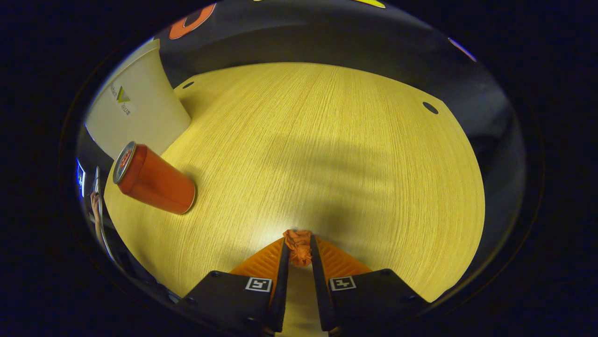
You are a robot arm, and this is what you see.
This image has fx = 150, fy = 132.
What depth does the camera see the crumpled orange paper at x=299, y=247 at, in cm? Approximately 11.8 cm
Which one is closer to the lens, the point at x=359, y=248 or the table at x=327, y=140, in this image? The point at x=359, y=248
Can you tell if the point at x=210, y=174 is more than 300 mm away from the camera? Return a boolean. False
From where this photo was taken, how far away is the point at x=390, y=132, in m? Approximately 0.196 m
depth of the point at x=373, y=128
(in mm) Approximately 200 mm
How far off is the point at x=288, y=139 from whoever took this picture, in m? Approximately 0.196 m
